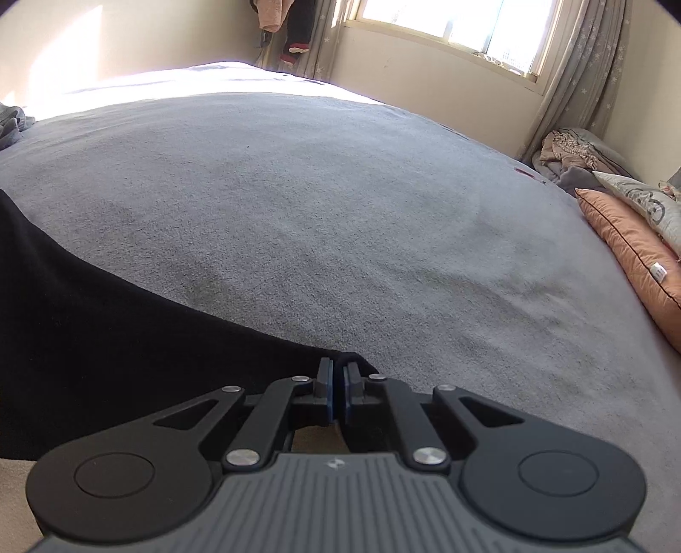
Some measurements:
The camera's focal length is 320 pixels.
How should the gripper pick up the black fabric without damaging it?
Pinch an edge gently and lift slowly.
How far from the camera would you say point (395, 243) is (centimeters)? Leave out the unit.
26.2
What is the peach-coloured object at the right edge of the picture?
It is a pillow or cushion with dark trim.
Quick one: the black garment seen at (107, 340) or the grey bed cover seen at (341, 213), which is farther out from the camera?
grey bed cover
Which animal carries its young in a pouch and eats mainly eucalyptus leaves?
The koala carries its young in a pouch and eats mainly eucalyptus leaves.
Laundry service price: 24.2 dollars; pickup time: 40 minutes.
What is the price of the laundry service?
24.2 dollars
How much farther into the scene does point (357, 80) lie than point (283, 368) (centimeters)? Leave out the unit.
177.3
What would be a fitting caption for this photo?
A robot gripper reaches over dark fabric on a bed in a sunlit room.
